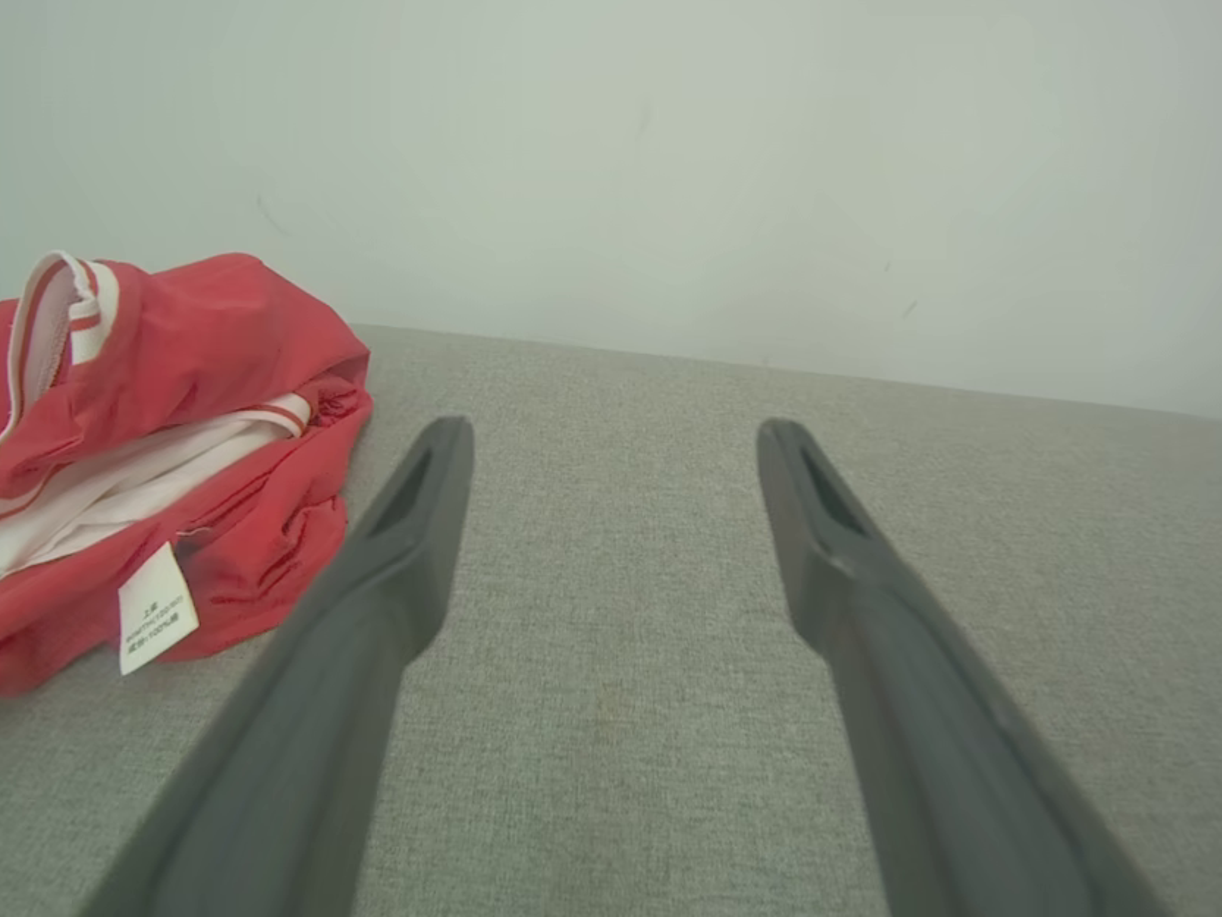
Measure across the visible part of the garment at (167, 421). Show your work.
Physical size: about 18.3 cm
Edge pixels: (10, 693), (260, 263)
Size in the image = sqrt((260 - 10)^2 + (693 - 263)^2) = 497 px
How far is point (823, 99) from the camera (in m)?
0.570
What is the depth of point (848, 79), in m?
0.562
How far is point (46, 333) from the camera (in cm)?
26.0
